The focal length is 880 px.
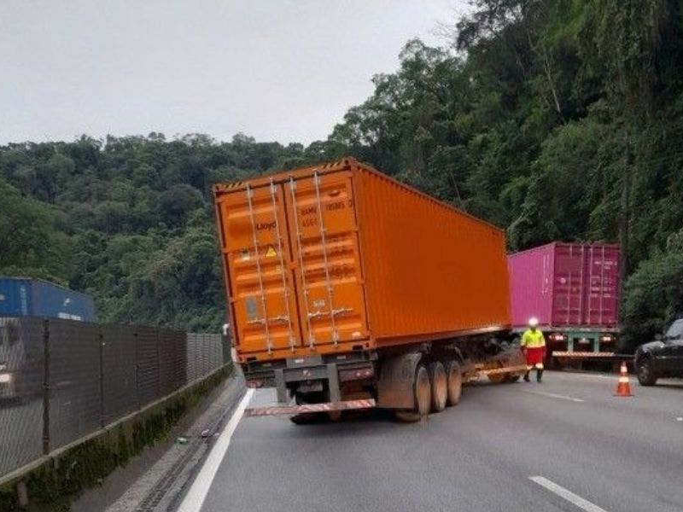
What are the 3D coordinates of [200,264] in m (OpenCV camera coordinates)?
(-12.66, 0.73, 78.99)

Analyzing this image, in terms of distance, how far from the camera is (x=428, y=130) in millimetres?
68851

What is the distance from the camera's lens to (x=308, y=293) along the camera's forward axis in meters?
13.1

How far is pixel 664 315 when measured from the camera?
28.5 m

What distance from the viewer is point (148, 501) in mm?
8221

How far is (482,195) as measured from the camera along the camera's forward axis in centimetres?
5735

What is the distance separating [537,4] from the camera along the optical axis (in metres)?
58.2

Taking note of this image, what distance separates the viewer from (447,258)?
1686 centimetres

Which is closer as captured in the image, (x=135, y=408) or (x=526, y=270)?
(x=135, y=408)

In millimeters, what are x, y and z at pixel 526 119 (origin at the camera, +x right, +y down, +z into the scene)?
(12063, -8887, 57247)

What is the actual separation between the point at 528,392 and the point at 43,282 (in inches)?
595

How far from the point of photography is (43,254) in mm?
73531

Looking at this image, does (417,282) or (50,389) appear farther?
(417,282)

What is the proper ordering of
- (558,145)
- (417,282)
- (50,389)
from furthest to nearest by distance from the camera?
(558,145) > (417,282) > (50,389)

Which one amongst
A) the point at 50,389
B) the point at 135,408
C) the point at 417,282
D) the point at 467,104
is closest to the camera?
the point at 50,389

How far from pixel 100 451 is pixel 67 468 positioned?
1.18m

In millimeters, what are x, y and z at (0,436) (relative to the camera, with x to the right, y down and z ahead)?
(-2290, 1212, 5938)

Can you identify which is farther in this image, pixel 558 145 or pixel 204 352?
pixel 558 145

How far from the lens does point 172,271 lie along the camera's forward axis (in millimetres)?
78337

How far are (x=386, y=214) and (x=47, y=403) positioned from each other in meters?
7.47

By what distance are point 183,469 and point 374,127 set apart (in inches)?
2795

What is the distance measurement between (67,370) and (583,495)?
15.5ft

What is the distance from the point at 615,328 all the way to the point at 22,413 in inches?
899
